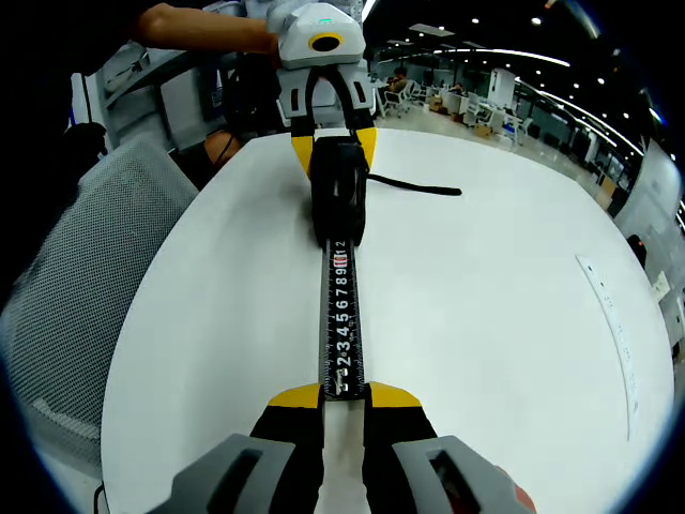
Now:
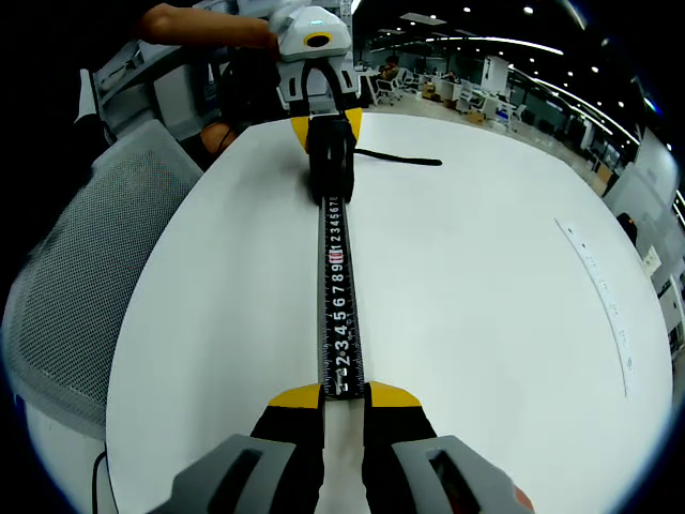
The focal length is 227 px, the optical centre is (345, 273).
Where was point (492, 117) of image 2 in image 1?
[499, 130]
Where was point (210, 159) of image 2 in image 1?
[210, 172]
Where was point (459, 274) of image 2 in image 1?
[478, 333]
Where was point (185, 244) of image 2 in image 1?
[174, 280]
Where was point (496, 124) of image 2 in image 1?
[502, 138]
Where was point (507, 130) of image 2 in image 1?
[514, 144]
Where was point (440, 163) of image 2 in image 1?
[459, 193]
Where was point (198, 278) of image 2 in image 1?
[186, 326]
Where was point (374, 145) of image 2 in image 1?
[385, 168]
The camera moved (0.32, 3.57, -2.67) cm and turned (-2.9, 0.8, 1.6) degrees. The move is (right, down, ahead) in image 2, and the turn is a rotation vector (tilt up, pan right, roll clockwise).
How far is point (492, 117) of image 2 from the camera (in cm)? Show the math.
Match in image 1: (499, 130)
Lens distortion: too large to triangulate
Depth by eye ≈ 283.9 cm
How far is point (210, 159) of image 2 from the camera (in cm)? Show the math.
Match in image 1: (210, 172)
Lens distortion: too large to triangulate
Depth by eye ≈ 76.4 cm
